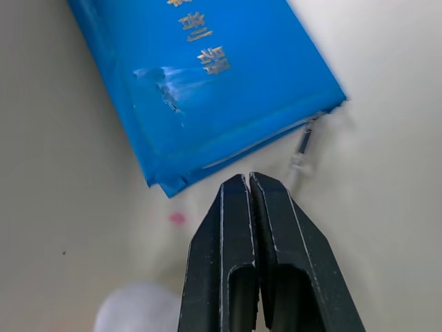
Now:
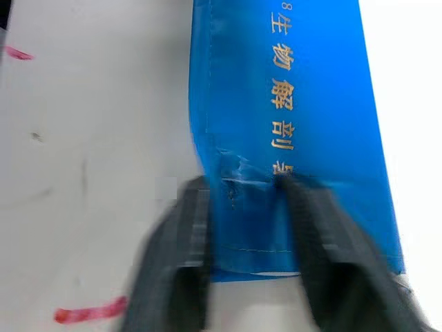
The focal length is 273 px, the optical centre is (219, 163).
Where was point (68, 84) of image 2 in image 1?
out of view
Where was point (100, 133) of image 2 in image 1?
out of view
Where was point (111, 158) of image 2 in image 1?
out of view
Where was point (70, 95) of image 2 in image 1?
out of view
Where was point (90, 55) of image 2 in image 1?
out of view
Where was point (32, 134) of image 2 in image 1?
out of view
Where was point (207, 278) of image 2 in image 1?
on the gripper
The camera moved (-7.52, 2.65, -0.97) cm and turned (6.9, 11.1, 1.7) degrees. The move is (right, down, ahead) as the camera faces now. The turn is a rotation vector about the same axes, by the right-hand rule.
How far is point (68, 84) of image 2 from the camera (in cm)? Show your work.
Match in image 1: out of view, so can't triangulate
Depth by eye ≈ 10.7 cm
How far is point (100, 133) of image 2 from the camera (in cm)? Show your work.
Match in image 1: out of view, so can't triangulate
Depth by eye ≈ 10.4 cm
